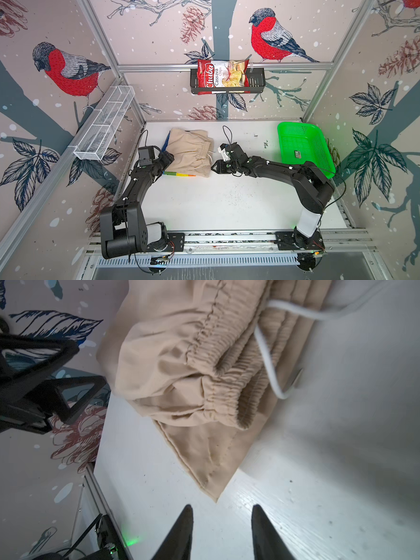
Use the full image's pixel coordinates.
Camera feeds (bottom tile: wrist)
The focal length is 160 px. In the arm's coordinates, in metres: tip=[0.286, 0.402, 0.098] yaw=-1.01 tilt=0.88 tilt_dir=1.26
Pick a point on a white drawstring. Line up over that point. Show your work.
White drawstring: at (267, 354)
Spot straight below the gripper: (272, 486)
Error right in the picture ≈ 0.022 m, ignoring height (the point only appears left of the landing spot because of the viewpoint)
Error up in the picture ≈ 0.101 m
Picture right, in the arm's axes = (cos(yaw), sin(yaw)) = (cos(-1.01), sin(-1.01)) = (0.532, -0.847)
Picture up, in the arm's axes = (-sin(yaw), cos(yaw)) = (0.847, 0.532)
Move = error right × picture right + error up × picture up = 0.022 × (0.532, -0.847) + 0.101 × (0.847, 0.532) = (0.097, 0.035) m
Target = tip + move = (0.286, 0.402) + (0.097, 0.035) = (0.383, 0.437) m
Length of the move = √(0.097² + 0.035²) = 0.103 m
Lined up to begin with (within 0.02 m)? 0.103 ≥ 0.02, so no
